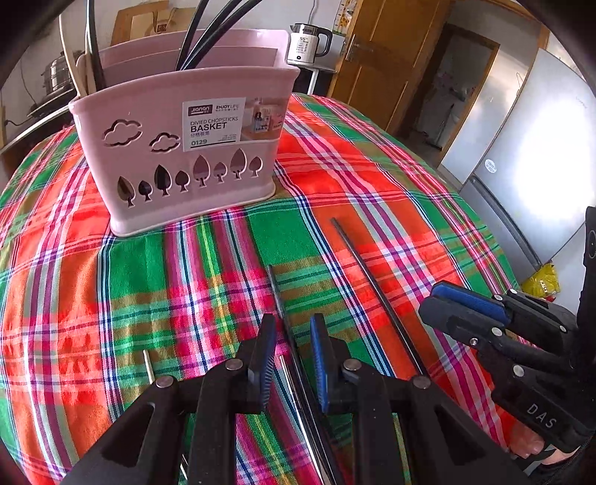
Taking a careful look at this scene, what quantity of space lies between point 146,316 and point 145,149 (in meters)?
0.099

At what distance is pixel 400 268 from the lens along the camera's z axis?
17.3cm

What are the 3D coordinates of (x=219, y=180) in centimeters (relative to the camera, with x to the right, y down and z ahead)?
(-5.7, -6.0, 15.6)

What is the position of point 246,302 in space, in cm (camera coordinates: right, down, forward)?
(-2.9, 2.4, 13.1)

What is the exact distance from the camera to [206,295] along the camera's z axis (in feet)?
0.417

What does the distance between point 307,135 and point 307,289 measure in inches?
9.09

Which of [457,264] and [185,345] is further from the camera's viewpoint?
[457,264]

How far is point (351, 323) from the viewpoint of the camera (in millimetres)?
138

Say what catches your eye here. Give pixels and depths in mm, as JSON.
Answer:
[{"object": "pink plastic divided chopstick basket", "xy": [178, 164], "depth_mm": 125}, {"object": "slim dark chopstick", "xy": [276, 294], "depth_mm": 137}]

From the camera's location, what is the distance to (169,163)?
0.121 m

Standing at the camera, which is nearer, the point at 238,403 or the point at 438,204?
the point at 238,403

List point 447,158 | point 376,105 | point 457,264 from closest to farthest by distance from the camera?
point 457,264, point 376,105, point 447,158

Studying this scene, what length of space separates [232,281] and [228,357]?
4.6 cm

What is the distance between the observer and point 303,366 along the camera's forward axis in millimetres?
117

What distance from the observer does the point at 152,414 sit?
1.99 inches

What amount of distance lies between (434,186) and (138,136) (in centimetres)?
34.7

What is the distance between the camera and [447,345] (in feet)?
0.461

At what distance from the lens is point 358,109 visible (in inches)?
46.64
